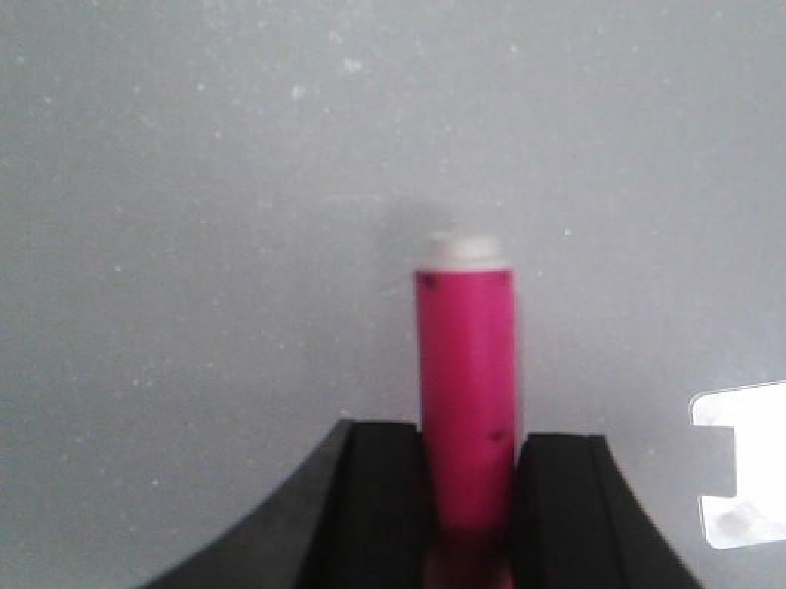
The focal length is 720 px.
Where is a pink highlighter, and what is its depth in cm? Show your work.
Position in the image: (462, 283)
Edges: (431, 472), (511, 471)
Apparent size = √((511 − 431)² + (472 − 471)²) = 80 px
Physical size ≈ 1.2 cm
Depth = focal length × physical size ÷ apparent size = 720 × 1.2 ÷ 80 = 10.8 cm
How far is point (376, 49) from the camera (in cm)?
13.3
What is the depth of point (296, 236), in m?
0.14
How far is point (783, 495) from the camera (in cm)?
14.5
